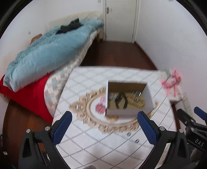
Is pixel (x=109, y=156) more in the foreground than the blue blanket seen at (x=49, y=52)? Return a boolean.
true
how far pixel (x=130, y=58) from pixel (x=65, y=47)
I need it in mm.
approximately 1275 mm
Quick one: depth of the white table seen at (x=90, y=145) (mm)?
approximately 218 mm
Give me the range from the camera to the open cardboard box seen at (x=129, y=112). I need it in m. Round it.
approximately 0.26 m
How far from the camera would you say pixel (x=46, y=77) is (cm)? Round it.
approximately 35 cm
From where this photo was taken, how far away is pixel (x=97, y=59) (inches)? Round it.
approximately 53 in
